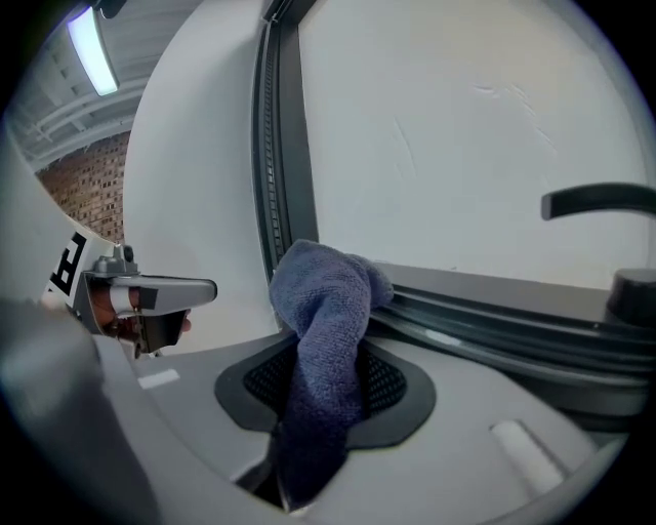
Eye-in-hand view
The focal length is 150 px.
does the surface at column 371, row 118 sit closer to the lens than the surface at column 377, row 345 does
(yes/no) No.
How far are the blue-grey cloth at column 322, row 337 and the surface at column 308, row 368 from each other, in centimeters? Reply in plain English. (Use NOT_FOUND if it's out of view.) From the blue-grey cloth at column 322, row 337 to the surface at column 308, row 368 it is 1.8 centimetres.
